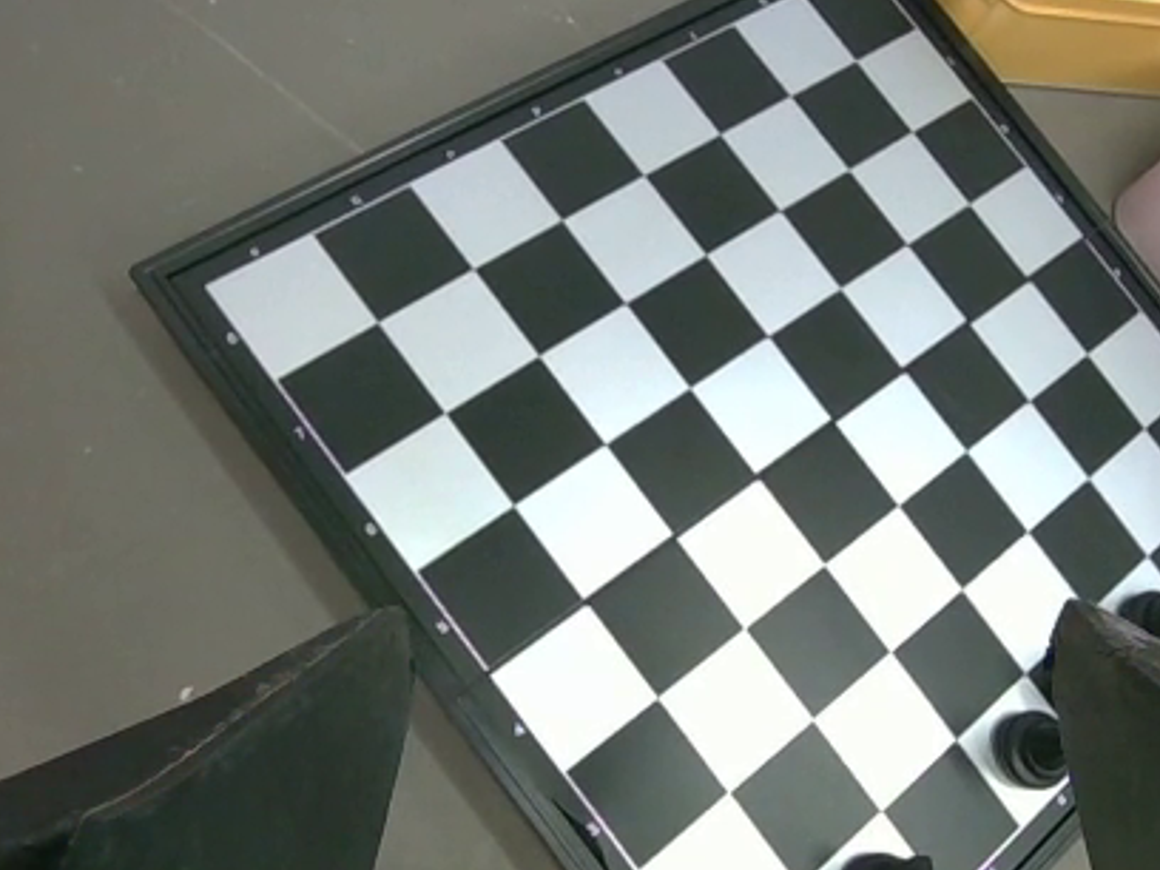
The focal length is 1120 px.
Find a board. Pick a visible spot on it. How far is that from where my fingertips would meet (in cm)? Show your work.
Where the fingertips would meet: at (726, 636), depth ≈ 14.9 cm
Board: at (734, 393), depth ≈ 37.2 cm
Ahead = object depth − fingertip depth = 37.2 − 14.9 = 22.3 cm
Right of the fingertips ≈ 0.4 cm
Down from the fingertips ≈ -5.2 cm
Total distance = √(ahead² + right² + down²) = √(22.3² + 0.4² + (-5.2)²) = 22.9 cm
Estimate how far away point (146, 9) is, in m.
0.37
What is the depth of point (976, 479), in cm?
39.1
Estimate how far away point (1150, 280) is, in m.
0.44
